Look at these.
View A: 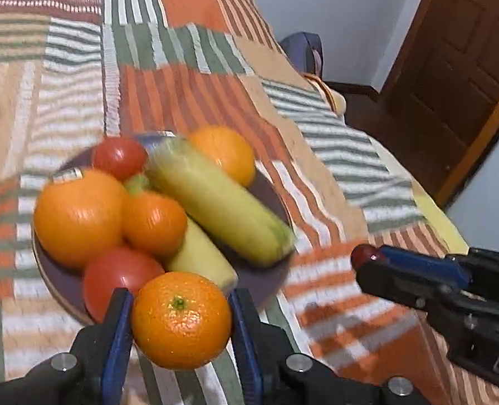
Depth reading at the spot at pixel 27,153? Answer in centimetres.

25.6 centimeters

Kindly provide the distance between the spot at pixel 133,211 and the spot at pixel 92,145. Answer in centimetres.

14.2 centimeters

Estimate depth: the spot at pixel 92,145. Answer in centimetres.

28.7 centimeters

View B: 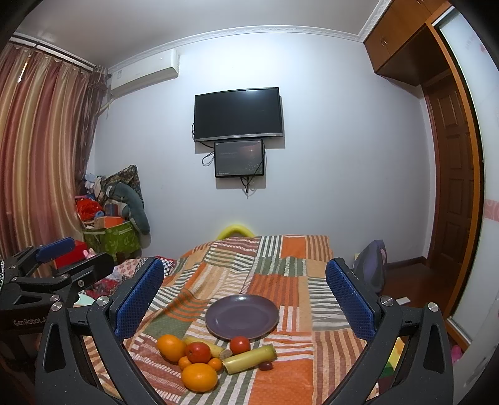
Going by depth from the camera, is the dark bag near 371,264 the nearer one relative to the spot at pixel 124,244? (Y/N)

Y

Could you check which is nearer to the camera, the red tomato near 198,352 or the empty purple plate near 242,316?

The red tomato

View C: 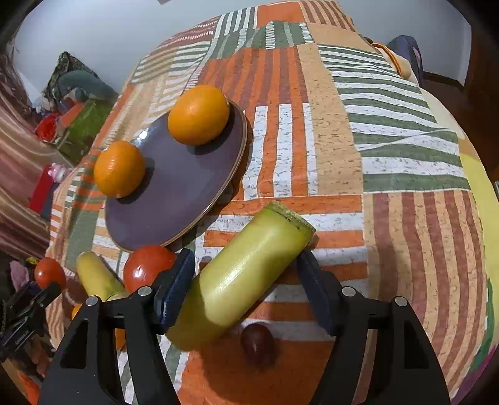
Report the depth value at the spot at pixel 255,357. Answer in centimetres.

8.1 centimeters

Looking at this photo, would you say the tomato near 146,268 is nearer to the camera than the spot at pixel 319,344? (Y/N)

N

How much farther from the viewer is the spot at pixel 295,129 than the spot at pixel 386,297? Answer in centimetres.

7.3 centimeters

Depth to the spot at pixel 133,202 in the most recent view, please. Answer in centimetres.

19.4 centimeters

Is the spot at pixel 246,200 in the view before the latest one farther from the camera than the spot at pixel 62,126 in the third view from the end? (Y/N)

Y

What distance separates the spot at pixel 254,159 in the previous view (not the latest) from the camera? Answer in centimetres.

146.5 centimeters

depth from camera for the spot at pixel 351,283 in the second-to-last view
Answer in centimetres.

8.3 centimeters

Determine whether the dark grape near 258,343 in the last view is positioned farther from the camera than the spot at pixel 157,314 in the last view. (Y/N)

Y

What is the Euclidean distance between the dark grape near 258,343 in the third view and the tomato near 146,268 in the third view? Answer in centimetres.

8.0 centimeters

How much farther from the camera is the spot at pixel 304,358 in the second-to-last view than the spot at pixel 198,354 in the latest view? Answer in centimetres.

18.7 centimeters

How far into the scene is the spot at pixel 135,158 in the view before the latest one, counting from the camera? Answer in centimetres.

166.5 centimeters

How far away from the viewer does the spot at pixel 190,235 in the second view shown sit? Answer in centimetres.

170.2 centimeters

